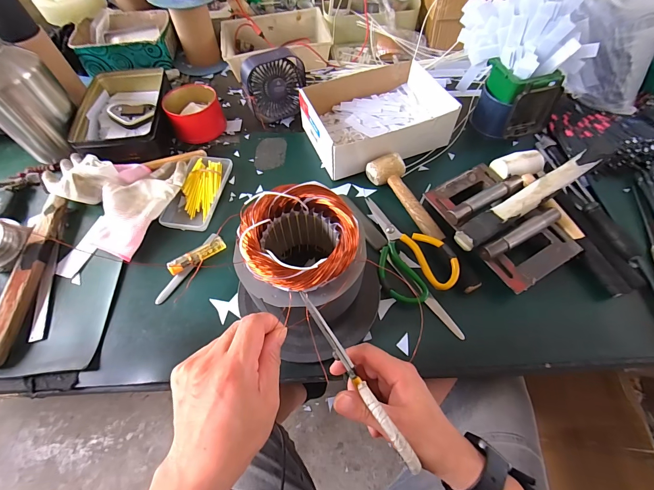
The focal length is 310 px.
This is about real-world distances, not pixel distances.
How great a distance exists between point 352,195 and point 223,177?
9.18 inches

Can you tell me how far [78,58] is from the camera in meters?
0.71

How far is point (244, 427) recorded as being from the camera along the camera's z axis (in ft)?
0.74

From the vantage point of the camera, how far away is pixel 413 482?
0.48 meters

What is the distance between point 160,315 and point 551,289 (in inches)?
22.32

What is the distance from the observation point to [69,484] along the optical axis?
976mm

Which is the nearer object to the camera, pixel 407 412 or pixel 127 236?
pixel 407 412

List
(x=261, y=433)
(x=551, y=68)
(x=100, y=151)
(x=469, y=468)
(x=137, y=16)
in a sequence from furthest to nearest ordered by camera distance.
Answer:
(x=137, y=16) → (x=100, y=151) → (x=551, y=68) → (x=469, y=468) → (x=261, y=433)

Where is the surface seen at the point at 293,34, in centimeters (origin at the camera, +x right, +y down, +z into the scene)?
(-8.6, -54.3, 79.3)

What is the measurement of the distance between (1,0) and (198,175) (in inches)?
18.44

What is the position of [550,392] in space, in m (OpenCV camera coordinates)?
(0.595, 0.393, 0.820)

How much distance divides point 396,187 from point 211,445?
423 millimetres

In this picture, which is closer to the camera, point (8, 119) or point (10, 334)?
point (10, 334)

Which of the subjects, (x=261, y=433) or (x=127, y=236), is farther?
(x=127, y=236)

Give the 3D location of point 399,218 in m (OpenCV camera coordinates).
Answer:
(0.119, -0.044, 0.508)

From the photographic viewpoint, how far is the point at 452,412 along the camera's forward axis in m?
0.53

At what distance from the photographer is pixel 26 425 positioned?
104.8 centimetres

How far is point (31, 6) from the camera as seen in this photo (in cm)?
75.2

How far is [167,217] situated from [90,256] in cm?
12.9

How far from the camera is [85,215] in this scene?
0.54m

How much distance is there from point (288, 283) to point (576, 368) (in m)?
0.38

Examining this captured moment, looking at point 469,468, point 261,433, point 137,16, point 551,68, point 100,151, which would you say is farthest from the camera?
point 137,16

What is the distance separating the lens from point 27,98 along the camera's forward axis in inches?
20.56
